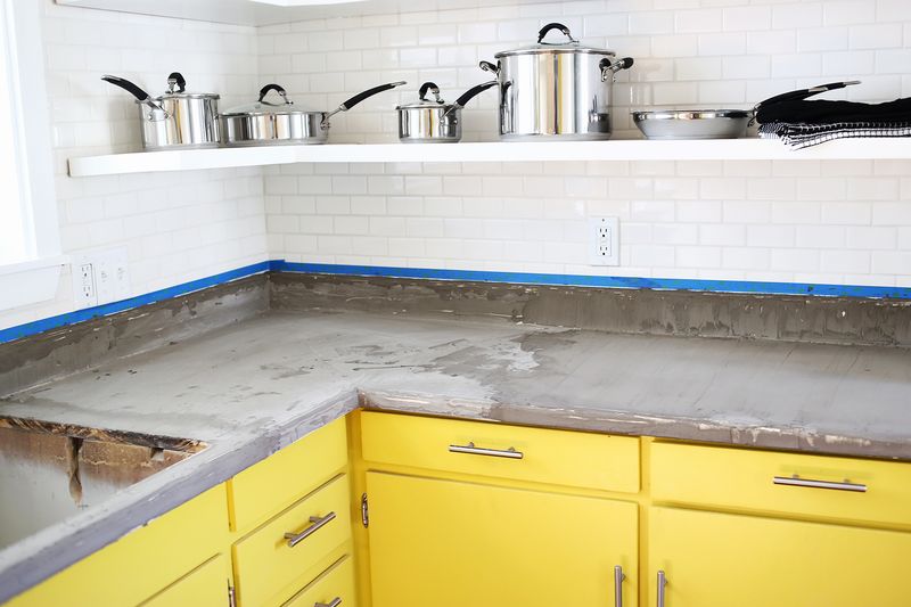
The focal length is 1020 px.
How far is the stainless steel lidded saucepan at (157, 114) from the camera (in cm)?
252.1
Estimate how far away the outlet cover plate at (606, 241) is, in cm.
276.6
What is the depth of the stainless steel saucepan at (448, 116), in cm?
267.8
